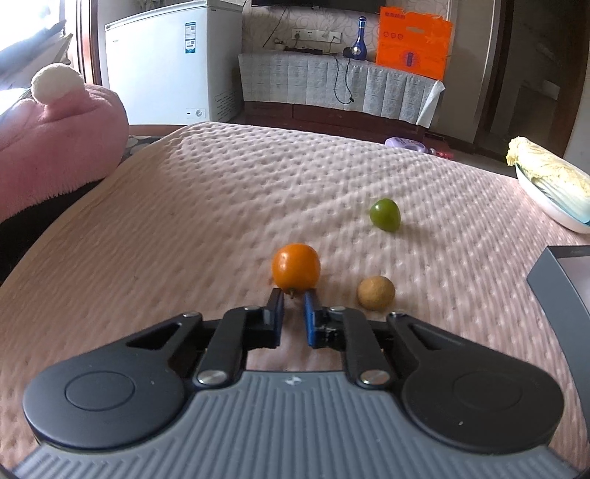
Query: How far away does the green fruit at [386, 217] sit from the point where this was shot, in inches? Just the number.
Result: 9.0
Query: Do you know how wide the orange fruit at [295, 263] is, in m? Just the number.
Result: 0.030
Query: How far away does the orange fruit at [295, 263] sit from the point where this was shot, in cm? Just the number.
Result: 16.5
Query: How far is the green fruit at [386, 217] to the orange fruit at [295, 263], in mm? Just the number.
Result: 105
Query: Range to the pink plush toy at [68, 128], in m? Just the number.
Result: 0.186
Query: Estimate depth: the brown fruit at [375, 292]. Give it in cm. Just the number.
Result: 16.2
